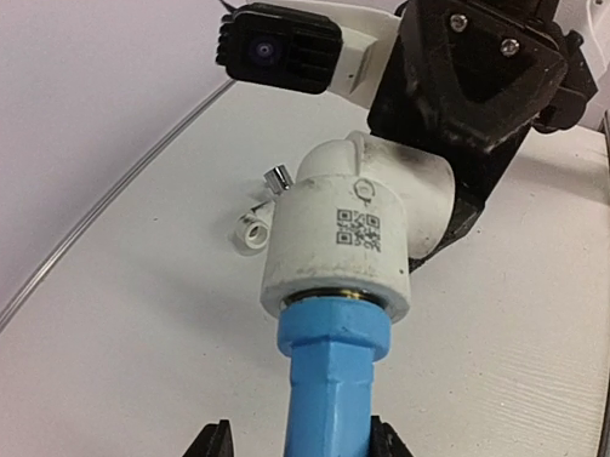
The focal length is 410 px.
[request] Give me the depth of the point at [303, 342].
A. 3.4 cm B. 5.9 cm C. 17.5 cm D. 10.1 cm
[reply] D
[request] What depth would a depth sensor at the camera report for the point at [566, 249]?
A. 6.2 cm B. 23.2 cm C. 11.9 cm D. 45.0 cm
[reply] D
[request] Estimate the distance between the camera and the point at [132, 186].
A. 126.7 cm B. 61.2 cm
[reply] B
[request] From the camera, how far is the point at [511, 412]?
A. 33.8 cm B. 140.8 cm C. 16.6 cm D. 69.0 cm
[reply] A
[request] Depth difference? the point at [530, 212] vs. the point at [589, 76].
A. 8.5 cm B. 15.0 cm C. 26.6 cm
[reply] C
[request] I want to know how far the point at [132, 186] is from the point at [303, 342].
A. 108.7 cm B. 58.6 cm
[reply] B
[request] Depth reading at the point at [260, 241]?
A. 34.5 cm B. 70.0 cm C. 24.2 cm D. 49.1 cm
[reply] D
